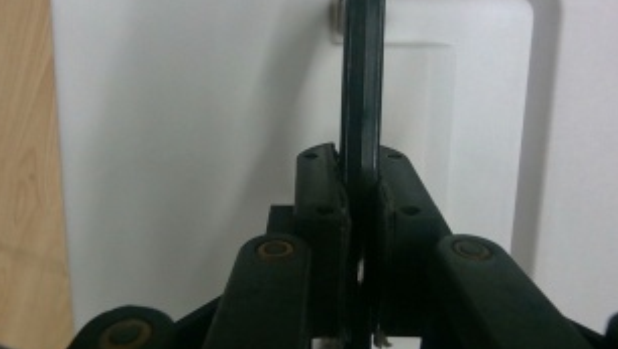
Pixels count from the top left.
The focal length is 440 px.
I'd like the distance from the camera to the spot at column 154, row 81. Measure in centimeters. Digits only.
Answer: 17.0
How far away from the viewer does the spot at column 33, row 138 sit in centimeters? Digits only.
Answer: 32.5
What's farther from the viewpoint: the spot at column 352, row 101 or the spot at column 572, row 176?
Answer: spot at column 572, row 176
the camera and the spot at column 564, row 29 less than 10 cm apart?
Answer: no
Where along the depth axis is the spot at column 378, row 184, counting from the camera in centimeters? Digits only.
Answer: 9.0
